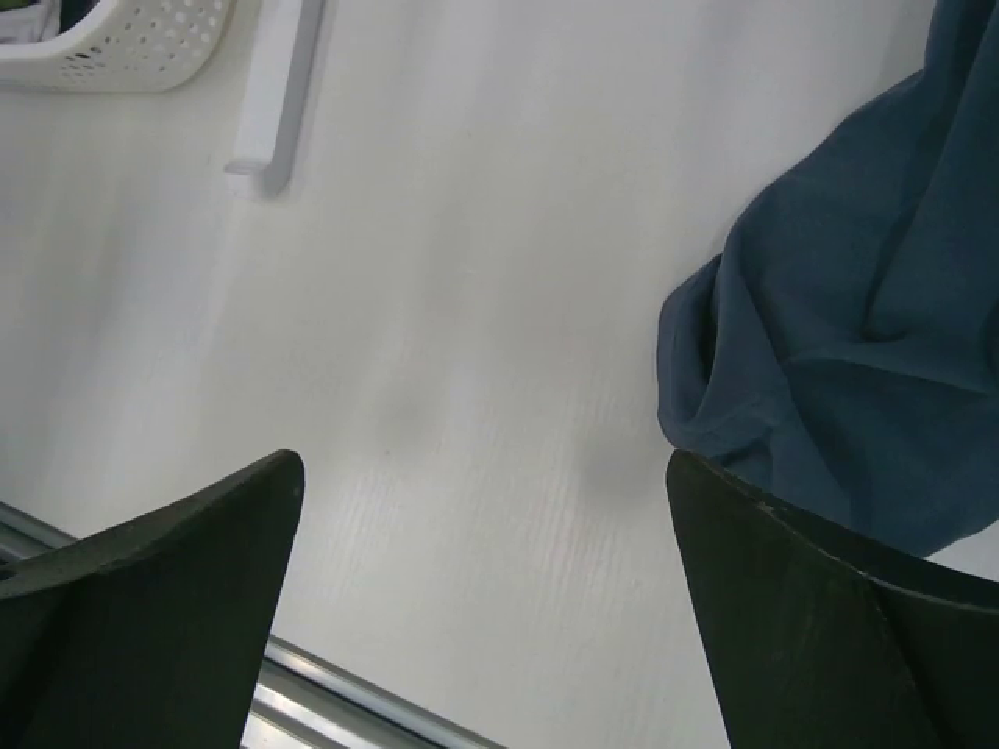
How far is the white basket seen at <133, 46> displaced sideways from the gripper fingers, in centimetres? left: 21.1 centimetres
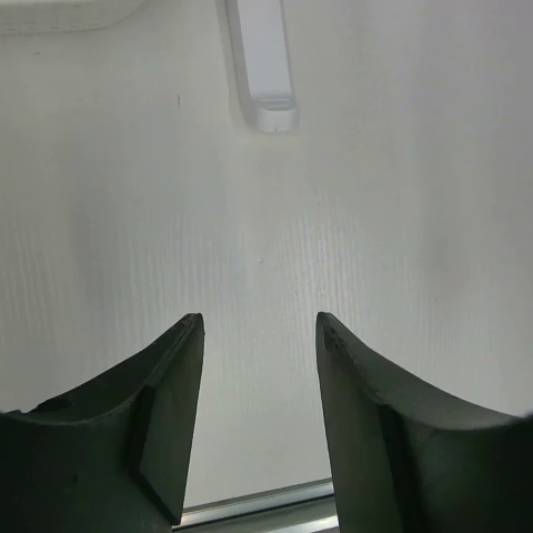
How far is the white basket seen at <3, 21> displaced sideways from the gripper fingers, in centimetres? left: 13.6 centimetres
